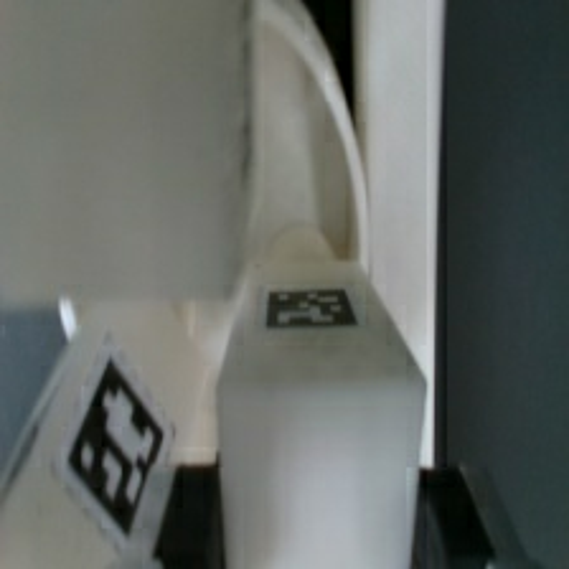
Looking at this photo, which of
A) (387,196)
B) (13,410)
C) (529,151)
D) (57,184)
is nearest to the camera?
(57,184)

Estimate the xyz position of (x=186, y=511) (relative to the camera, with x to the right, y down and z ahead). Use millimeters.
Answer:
(-19, 24, 74)

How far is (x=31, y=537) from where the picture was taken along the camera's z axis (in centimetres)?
8.6

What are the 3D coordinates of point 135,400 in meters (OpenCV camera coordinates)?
(-0.043, 0.019, 0.114)

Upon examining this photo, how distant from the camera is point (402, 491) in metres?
0.07

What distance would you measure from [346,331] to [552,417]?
0.505ft

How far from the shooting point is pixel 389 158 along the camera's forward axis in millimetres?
120

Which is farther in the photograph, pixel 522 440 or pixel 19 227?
pixel 522 440

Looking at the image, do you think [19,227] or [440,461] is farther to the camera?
[440,461]

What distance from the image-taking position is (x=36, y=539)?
8.7 cm

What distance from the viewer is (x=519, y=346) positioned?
0.18m

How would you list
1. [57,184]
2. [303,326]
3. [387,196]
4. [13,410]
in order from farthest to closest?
[13,410]
[387,196]
[303,326]
[57,184]

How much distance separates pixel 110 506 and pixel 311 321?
0.188 feet

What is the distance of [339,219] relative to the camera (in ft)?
0.47

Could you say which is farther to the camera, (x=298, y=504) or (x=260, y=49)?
(x=260, y=49)

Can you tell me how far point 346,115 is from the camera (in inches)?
4.55

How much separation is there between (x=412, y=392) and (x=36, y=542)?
8.0 centimetres

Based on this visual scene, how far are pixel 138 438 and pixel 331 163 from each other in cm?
7.9

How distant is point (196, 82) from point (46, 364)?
6.08 inches

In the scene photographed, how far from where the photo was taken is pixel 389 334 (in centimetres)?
8.4

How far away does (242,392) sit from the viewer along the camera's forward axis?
0.231ft

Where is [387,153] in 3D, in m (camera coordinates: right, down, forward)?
(0.030, -0.021, 0.120)
